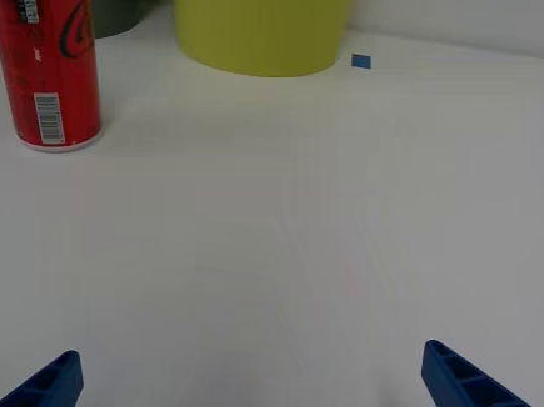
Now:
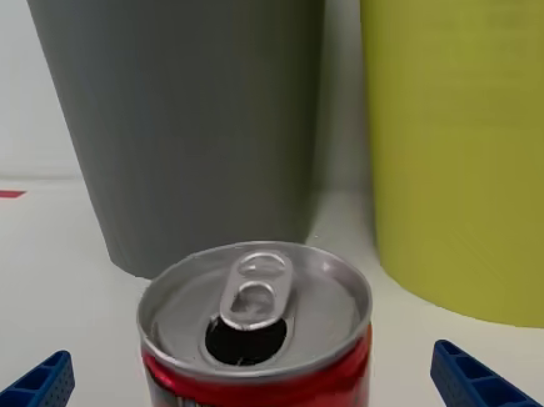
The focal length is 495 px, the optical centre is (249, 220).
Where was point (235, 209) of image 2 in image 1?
out of view
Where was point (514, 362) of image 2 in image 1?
[230, 85]
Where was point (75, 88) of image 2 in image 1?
out of view
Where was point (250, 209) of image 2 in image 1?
out of view
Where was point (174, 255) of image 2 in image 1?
hidden
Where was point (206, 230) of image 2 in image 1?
out of view
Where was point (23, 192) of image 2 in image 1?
out of view
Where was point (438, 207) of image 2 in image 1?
out of view
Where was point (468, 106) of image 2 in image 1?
out of view
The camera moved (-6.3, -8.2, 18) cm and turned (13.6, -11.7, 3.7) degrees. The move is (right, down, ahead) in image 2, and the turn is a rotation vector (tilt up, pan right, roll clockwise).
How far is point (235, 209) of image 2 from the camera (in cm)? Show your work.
In image 1: out of view, so can't triangulate
Estimated depth: about 30.1 cm
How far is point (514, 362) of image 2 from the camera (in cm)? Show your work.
In image 1: (230, 85)
Lens distortion: small
Without the rotation = (230, 85) rotated by (-13.6, 11.7, -3.7) degrees = (326, 203)
Parallax in x = 326 - 514 = -188 px
Pixels from centre = 326 - 249 = 77 px
Depth = (focal length * move right - pixels from centre * move ahead) / parallax = (495 * (-6.3) - 77 * 18) / (-188) = (-3118.5 - 1386) / (-188) = -4504.5 / (-188) = 24.0 cm
